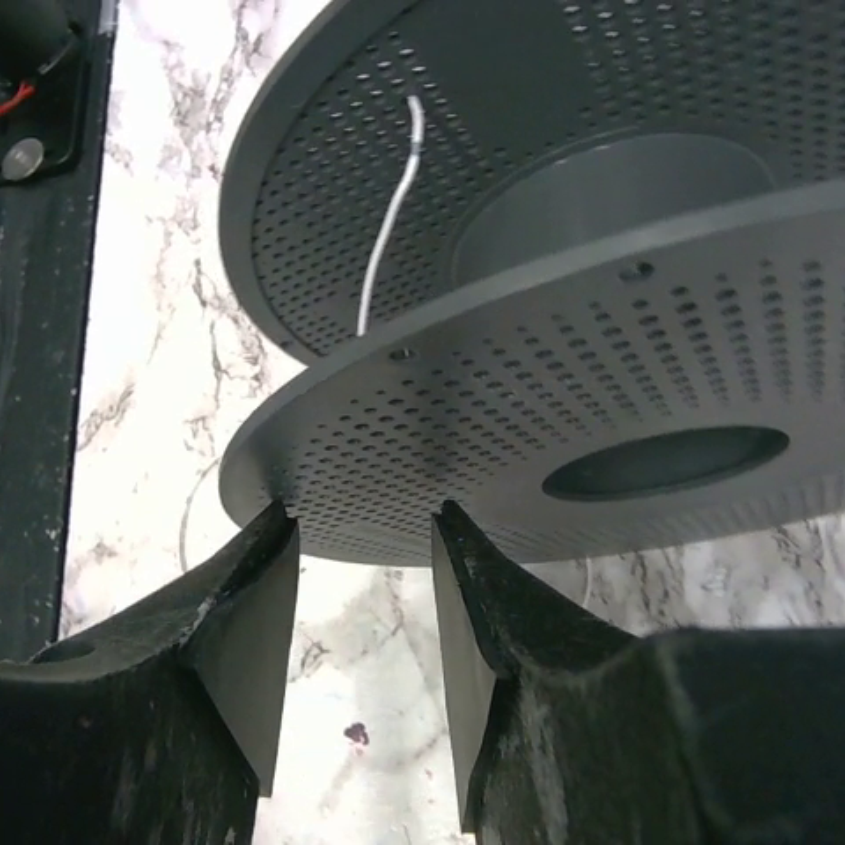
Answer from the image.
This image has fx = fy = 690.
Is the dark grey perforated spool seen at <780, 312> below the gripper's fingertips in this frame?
No.
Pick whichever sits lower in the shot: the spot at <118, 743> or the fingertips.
The spot at <118, 743>.
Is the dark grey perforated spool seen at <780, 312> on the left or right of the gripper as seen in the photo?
Right.
